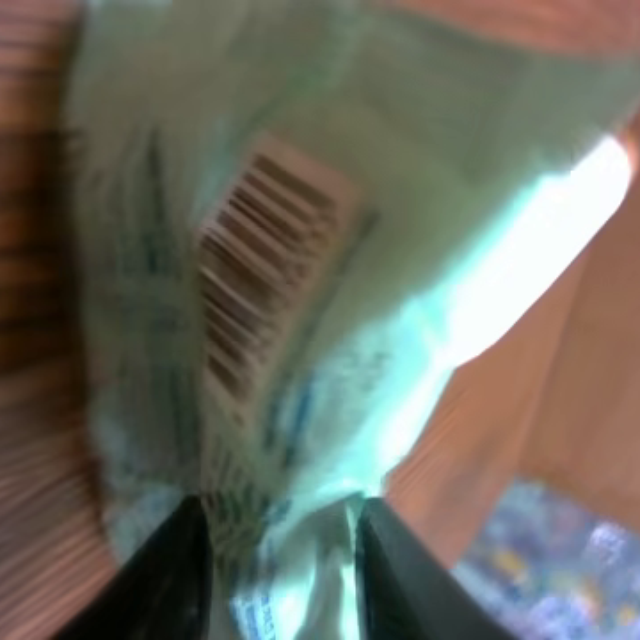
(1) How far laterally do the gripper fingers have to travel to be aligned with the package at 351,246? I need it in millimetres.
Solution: 11 mm to the right
